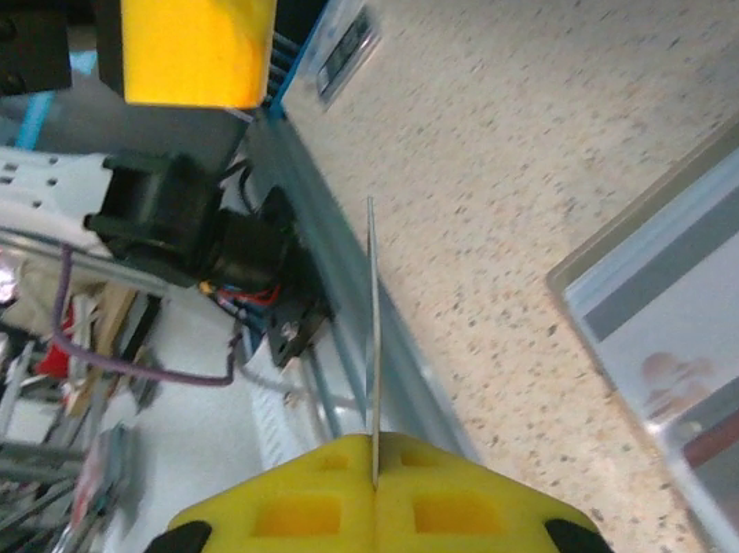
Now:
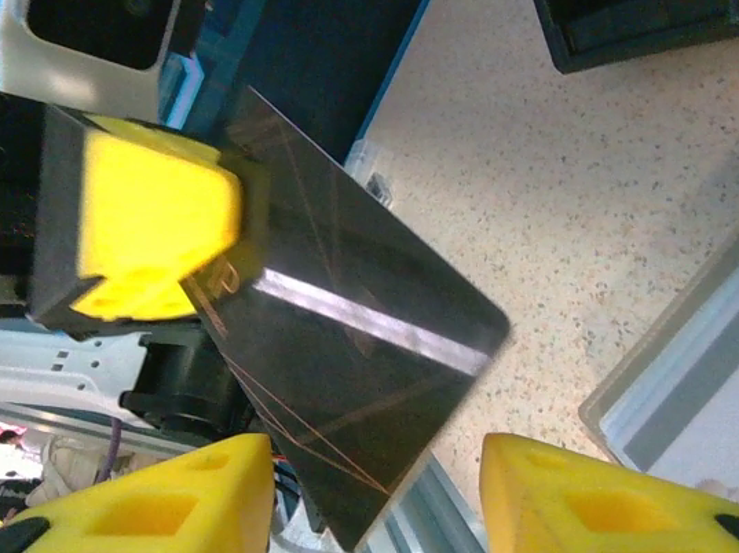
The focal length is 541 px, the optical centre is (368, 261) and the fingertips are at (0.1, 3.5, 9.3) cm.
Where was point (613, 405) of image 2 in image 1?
[581, 274]
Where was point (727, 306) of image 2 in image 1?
[722, 183]
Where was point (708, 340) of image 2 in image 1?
[693, 217]
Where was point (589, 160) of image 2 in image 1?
[606, 7]
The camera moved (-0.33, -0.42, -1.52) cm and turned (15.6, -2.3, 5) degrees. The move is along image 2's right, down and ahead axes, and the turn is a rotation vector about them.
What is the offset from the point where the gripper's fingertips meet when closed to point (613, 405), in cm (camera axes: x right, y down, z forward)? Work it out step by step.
Same point in image 1: (581, 274)
Lens distortion: small, but the parallax is too slight for a reliable depth
Depth by eye ≈ 22.1 cm
Right of the camera = (x − centre x) × depth / focal length = (613 − 368) × 22.1 / 541 = 10.0 cm
Down from the camera = (y − centre y) × depth / focal length = (405 − 261) × 22.1 / 541 = 5.9 cm
From the fingertips = (right, down, depth) − fingertips = (10.0, 5.9, 22.1) − (0.1, 3.5, 9.3) = (9.9, 2.4, 12.8) cm
Between the fingers? no
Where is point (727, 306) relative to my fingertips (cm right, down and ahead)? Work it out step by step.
Same point in image 1: (722, 183)
Lens distortion: small
Corrected for the turn = (722, 183) rotated by (-15.6, 2.3, -5) degrees = (748, 299)
Shift in x = 748 − 727 = 21 px
Pixels from centre = 748 − 368 = 380 px
Depth = (focal length × move right − pixels from centre × move ahead) / shift = (541 × (-0.33) − 380 × (-1.52)) / 21 = (-178.53 − (-577.6)) / 21 = 399.07 / 21 = 19.0 cm
Right of the camera ≈ 12.8 cm
Down from the camera ≈ 1.6 cm
From the fingertips = (right, down, depth) − fingertips = (12.8, 1.6, 19.0) − (0.1, 3.5, 9.3) = (12.7, -1.9, 9.7) cm
Between the fingers? no
